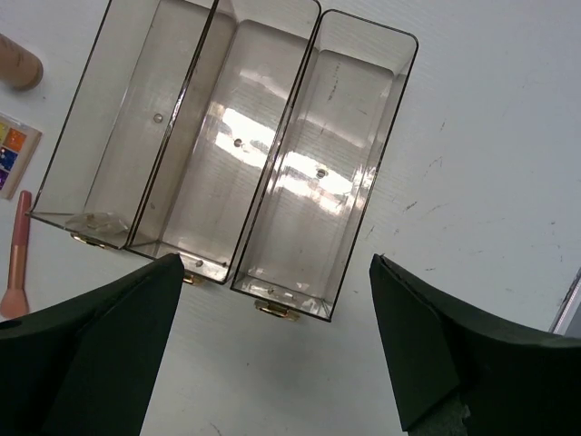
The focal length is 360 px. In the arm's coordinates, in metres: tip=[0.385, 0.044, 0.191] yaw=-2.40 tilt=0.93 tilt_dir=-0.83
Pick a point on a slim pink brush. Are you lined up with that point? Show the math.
Slim pink brush: at (14, 304)
Spot straight below the gripper: (285, 250)
Error right in the image ≈ -0.248 m
Error up in the image ≈ -0.051 m
Image right, in the arm's axes = (cos(yaw), sin(yaw)) = (cos(-2.40), sin(-2.40)) = (-0.737, -0.675)
Image up, in the arm's axes = (-sin(yaw), cos(yaw)) = (0.675, -0.737)
Move = error right × image right + error up × image up = -0.248 × (-0.737, -0.675) + (-0.051) × (0.675, -0.737) = (0.148, 0.205) m
New position = tip + move = (0.385, 0.044) + (0.148, 0.205) = (0.533, 0.249) m
Distance to move = √(0.148² + 0.205²) = 0.253 m
Lined up (within 0.02 m)? 0.253 ≥ 0.02, so no
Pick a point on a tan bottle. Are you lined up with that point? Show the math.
Tan bottle: at (21, 67)
Spot straight below the gripper: (285, 250)
Error right in the image ≈ -0.231 m
Error up in the image ≈ 0.158 m
Image right, in the arm's axes = (cos(yaw), sin(yaw)) = (cos(-2.40), sin(-2.40)) = (-0.737, -0.675)
Image up, in the arm's axes = (-sin(yaw), cos(yaw)) = (0.675, -0.737)
Move = error right × image right + error up × image up = -0.231 × (-0.737, -0.675) + 0.158 × (0.675, -0.737) = (0.277, 0.039) m
New position = tip + move = (0.385, 0.044) + (0.277, 0.039) = (0.662, 0.083) m
Distance to move = √(0.277² + 0.039²) = 0.280 m
Lined up (within 0.02 m)? 0.280 ≥ 0.02, so no
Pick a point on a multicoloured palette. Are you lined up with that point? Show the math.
Multicoloured palette: at (19, 138)
Spot straight below the gripper: (285, 250)
Error right in the image ≈ -0.247 m
Error up in the image ≈ 0.102 m
Image right, in the arm's axes = (cos(yaw), sin(yaw)) = (cos(-2.40), sin(-2.40)) = (-0.737, -0.675)
Image up, in the arm's axes = (-sin(yaw), cos(yaw)) = (0.675, -0.737)
Move = error right × image right + error up × image up = -0.247 × (-0.737, -0.675) + 0.102 × (0.675, -0.737) = (0.251, 0.092) m
New position = tip + move = (0.385, 0.044) + (0.251, 0.092) = (0.636, 0.136) m
Distance to move = √(0.251² + 0.092²) = 0.267 m
Lined up (within 0.02 m)? 0.267 ≥ 0.02, so no
